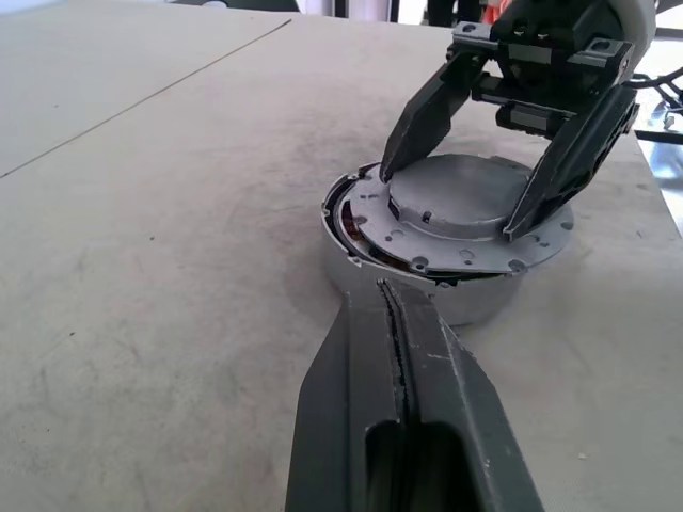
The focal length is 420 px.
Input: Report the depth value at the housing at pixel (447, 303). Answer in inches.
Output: 6.0 in.
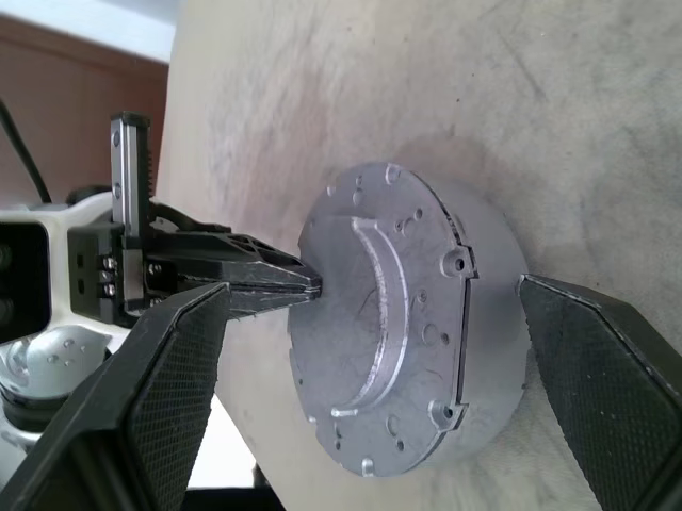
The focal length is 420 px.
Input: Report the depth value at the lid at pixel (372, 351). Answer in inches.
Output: 4.6 in.
